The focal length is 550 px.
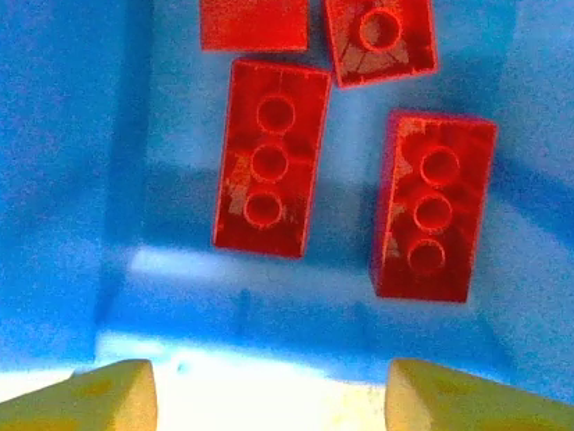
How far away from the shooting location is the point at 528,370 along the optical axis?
0.528 ft

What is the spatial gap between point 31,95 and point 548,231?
0.457ft

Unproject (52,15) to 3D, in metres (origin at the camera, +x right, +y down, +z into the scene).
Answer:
(-0.050, -0.042, 0.111)

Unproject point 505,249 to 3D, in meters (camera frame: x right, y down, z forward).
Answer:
(0.070, 0.011, 0.180)

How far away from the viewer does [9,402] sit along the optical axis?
7.3cm

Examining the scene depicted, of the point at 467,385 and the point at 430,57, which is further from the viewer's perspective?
the point at 430,57

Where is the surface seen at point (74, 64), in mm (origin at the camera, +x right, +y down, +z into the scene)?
(-51, -36, 126)

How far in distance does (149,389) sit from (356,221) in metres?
0.131

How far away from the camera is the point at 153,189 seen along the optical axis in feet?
0.672

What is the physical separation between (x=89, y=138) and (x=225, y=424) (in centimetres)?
15.2

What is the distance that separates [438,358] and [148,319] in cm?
9.1

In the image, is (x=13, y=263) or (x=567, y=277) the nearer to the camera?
(x=13, y=263)

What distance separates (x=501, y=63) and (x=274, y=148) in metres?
0.086

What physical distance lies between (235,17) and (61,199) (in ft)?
0.239

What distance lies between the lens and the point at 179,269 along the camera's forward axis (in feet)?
0.663

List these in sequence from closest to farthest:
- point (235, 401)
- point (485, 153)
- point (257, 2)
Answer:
point (257, 2) < point (485, 153) < point (235, 401)

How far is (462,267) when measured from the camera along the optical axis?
0.190m

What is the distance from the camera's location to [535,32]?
17.2cm

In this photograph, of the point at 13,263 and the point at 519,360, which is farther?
the point at 519,360

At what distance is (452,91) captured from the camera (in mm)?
194

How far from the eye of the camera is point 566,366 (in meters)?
0.145

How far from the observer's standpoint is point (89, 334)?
160 mm

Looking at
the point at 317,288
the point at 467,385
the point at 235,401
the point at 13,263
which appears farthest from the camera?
the point at 235,401
